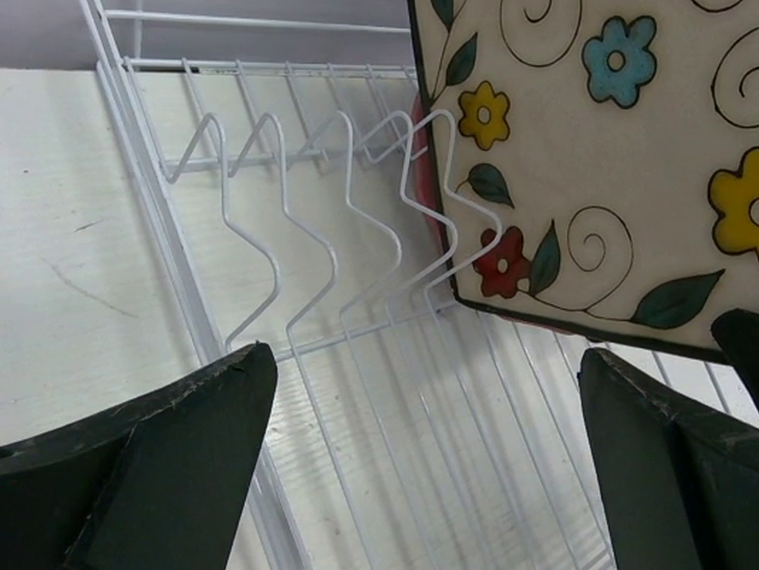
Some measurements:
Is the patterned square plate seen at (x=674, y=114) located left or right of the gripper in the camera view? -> right
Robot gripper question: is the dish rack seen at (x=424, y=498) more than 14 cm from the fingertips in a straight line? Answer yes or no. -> yes
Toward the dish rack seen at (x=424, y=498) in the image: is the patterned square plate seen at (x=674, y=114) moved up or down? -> down
